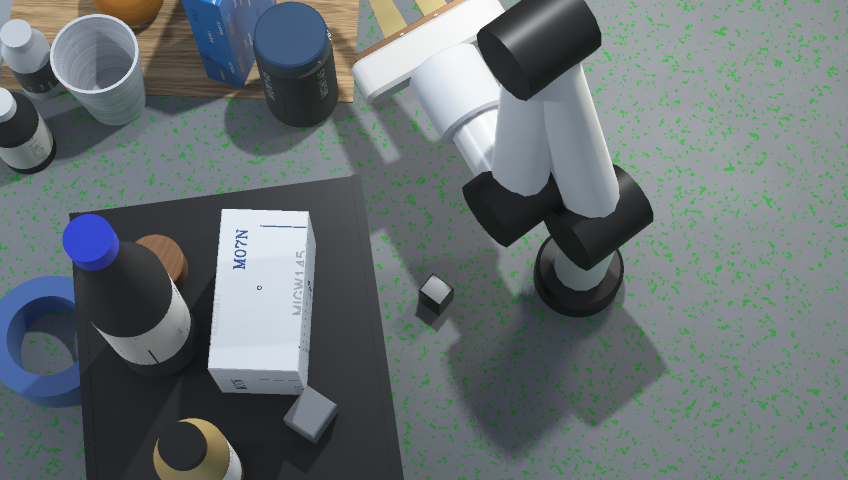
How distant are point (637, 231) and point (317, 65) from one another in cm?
33.8

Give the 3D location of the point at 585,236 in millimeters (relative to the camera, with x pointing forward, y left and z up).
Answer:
(1125, -134, 3)

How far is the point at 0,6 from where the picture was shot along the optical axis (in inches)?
91.81

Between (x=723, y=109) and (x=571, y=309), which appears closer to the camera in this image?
(x=571, y=309)

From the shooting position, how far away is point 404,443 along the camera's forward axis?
4.167 feet

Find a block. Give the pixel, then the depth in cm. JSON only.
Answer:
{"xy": [436, 294], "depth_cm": 128.0}

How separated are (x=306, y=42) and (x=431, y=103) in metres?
0.17

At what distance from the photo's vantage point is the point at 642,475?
126.1cm

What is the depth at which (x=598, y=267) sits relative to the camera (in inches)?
48.05

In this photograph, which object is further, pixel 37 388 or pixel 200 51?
pixel 200 51

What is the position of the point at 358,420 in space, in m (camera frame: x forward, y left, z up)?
(1.001, 0.048, -0.133)

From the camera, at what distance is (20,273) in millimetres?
1324

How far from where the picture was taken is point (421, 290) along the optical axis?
4.205 feet

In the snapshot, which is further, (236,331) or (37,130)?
(37,130)

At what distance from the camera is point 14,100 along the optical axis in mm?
1268

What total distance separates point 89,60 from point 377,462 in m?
0.58

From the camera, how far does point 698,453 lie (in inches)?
49.90

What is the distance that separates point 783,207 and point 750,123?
0.09 metres
